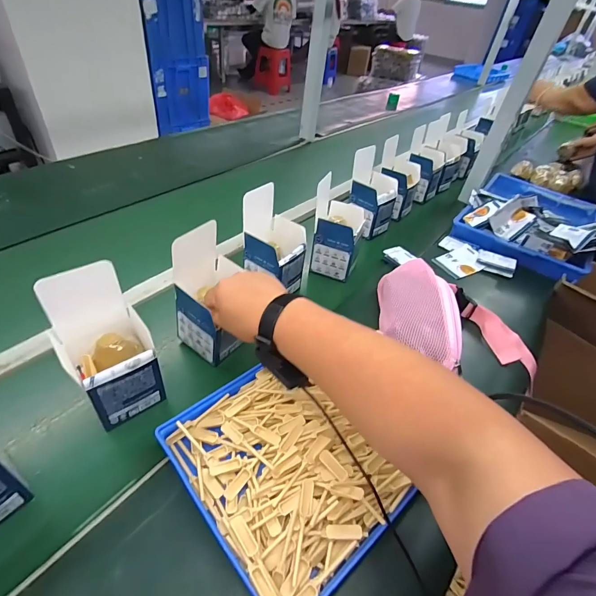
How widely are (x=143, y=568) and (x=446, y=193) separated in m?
1.099

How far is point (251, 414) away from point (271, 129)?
47.12 inches

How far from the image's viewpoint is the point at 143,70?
203.3cm

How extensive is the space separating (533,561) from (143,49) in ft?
8.425

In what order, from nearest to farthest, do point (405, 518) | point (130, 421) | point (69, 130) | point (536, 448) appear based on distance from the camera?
point (536, 448), point (405, 518), point (130, 421), point (69, 130)

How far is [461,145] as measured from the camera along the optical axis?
3.474 feet

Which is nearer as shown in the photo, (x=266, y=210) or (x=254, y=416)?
(x=254, y=416)

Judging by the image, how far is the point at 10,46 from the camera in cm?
159.2

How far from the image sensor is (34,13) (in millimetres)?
1578

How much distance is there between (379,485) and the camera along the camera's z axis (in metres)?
0.383

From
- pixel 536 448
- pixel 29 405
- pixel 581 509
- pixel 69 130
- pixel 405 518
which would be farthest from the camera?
pixel 69 130

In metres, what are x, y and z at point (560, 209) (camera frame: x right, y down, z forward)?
(0.756, -0.254, 1.029)

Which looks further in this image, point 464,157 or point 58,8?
point 58,8

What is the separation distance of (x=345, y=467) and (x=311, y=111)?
1.153 meters

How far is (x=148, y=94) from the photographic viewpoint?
6.961ft

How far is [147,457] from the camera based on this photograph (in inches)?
17.70

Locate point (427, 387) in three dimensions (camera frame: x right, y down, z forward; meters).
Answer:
(0.099, 0.069, 0.273)

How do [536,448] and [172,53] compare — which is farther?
[172,53]

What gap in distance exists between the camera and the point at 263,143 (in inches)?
48.03

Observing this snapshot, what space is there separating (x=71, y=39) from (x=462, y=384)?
2362mm

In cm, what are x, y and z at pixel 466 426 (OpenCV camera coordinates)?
(11.8, 8.9, 24.8)

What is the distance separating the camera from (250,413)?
44.2 cm

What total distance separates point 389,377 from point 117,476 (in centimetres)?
36.1
